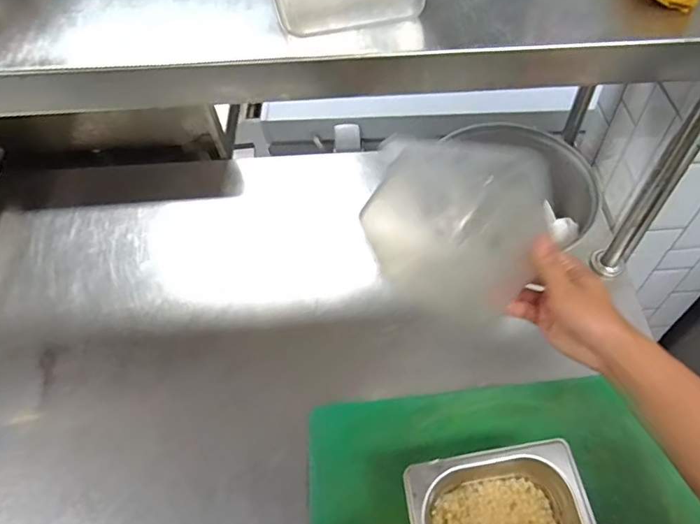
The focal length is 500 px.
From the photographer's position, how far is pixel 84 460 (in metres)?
0.607

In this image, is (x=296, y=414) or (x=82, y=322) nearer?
(x=296, y=414)

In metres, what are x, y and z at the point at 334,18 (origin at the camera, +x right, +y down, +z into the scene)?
(-0.010, -0.201, 0.420)

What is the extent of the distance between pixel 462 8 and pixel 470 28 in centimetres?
2.9

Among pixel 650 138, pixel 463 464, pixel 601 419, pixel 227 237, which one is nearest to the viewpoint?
pixel 463 464

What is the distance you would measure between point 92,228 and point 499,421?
2.159 feet

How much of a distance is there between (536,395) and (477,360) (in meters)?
0.099

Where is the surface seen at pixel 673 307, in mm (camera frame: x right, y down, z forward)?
(551, 77, 784)

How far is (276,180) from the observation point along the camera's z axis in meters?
0.858

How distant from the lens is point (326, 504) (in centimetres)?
52.8

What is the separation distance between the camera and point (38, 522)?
1.878 ft

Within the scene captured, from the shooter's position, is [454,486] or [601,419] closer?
[454,486]

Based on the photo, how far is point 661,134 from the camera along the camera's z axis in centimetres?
58.8

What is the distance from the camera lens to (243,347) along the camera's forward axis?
65.8 cm

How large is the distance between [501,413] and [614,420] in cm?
13.1

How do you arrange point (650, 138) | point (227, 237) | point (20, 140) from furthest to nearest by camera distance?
1. point (20, 140)
2. point (227, 237)
3. point (650, 138)

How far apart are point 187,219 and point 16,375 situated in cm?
29.9

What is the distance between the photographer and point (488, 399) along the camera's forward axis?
57.8cm

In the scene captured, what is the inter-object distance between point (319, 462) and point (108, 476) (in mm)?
245

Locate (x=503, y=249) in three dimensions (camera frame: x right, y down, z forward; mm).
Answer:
(135, -10, 419)

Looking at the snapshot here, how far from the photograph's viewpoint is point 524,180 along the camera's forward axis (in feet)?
1.267

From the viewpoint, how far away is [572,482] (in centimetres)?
43.8
